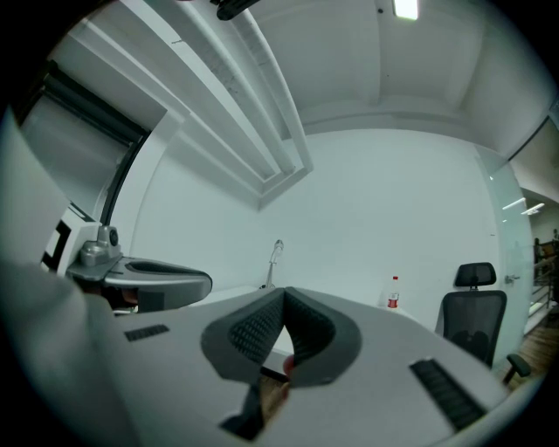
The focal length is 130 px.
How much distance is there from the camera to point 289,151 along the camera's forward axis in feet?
4.63

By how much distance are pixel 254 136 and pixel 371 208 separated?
4.151ft

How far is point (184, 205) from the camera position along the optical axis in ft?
2.24

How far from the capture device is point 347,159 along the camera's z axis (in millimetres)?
1102

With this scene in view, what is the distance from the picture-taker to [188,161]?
68.5 cm

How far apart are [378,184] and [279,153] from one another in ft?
2.87

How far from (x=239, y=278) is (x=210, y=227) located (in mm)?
516

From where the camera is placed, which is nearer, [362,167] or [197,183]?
[197,183]

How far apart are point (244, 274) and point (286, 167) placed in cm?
108.4

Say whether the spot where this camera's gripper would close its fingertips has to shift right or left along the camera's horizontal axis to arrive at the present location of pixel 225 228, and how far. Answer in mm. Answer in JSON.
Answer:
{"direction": "left", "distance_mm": 418}

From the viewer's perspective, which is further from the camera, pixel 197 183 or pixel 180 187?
pixel 197 183

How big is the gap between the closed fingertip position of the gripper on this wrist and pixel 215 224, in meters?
0.90

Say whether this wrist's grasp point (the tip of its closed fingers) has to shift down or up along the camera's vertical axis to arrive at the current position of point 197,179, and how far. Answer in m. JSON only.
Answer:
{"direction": "up", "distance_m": 0.330}

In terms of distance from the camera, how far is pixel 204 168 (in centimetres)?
79.8

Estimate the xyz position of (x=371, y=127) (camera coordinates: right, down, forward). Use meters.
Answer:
(1.114, -1.172, 1.228)

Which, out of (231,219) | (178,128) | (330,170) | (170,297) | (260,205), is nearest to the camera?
(170,297)

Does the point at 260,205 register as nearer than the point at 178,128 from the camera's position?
No

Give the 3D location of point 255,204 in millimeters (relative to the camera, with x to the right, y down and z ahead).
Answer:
(-259, -170, 1293)

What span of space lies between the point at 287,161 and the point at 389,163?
940 millimetres

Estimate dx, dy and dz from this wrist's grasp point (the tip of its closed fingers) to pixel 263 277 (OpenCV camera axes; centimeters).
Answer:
(-15.2, 43.6, 99.6)

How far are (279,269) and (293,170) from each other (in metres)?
0.96

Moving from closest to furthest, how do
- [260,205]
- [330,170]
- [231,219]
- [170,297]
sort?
[170,297] < [231,219] < [330,170] < [260,205]

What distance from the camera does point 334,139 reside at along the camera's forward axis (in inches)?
48.15

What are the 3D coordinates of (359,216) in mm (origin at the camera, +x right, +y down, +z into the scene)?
(604, -44, 934)

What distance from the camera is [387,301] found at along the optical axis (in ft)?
2.25

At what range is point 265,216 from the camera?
1279 millimetres

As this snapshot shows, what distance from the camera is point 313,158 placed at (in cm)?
125.7
